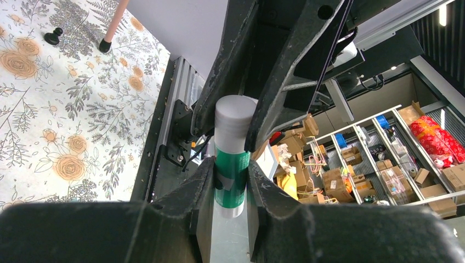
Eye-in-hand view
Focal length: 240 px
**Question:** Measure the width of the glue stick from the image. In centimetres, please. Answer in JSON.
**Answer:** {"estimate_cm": 1.8}

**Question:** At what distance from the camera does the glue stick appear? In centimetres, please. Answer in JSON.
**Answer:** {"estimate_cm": 10.6}

